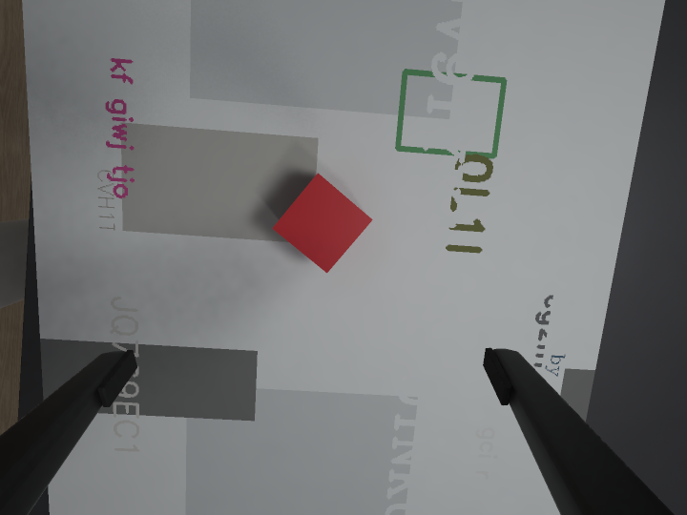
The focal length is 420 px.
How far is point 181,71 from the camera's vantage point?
8.86 inches

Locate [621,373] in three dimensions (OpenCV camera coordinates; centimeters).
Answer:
(17.6, 7.3, 26.6)

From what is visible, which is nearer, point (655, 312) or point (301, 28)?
point (301, 28)

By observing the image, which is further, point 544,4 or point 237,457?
point 237,457

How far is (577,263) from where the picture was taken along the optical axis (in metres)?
0.251

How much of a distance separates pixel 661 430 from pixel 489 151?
0.710 feet

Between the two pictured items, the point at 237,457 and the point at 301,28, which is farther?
the point at 237,457

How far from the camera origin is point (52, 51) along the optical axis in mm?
221

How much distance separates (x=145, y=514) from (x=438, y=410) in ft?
0.657

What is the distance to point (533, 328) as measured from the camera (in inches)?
10.12

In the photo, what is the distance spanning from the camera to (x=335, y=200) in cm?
20.5

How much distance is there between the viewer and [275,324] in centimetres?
25.1

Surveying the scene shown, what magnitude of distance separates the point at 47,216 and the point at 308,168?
149 millimetres

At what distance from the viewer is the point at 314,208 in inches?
8.07

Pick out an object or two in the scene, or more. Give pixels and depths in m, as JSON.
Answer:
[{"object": "cube", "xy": [322, 223], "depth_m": 0.206}]

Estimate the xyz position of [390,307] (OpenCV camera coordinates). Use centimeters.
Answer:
(2.8, 3.0, 25.2)

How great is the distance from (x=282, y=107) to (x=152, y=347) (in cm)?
16.0

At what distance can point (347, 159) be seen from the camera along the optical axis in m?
0.236
